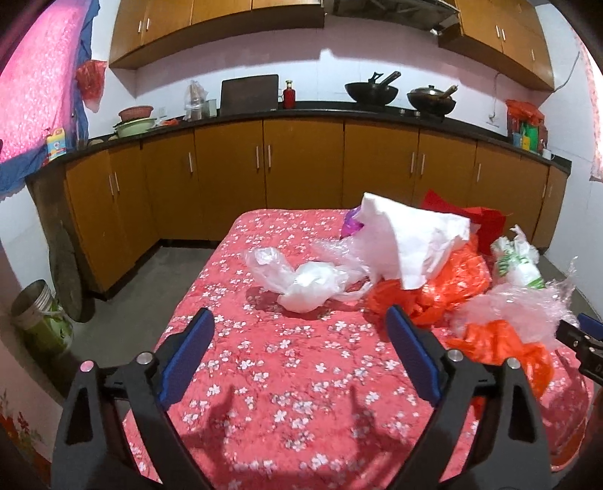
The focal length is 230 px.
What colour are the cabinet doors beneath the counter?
Brown

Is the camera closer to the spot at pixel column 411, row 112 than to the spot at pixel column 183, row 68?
yes

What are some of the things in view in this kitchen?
Plastic bags, table, cabinets, pans, curtains

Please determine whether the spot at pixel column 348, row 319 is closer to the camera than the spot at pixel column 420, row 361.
no

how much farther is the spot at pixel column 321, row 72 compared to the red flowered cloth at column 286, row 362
107.0 cm

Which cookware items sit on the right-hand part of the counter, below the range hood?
Two black pans

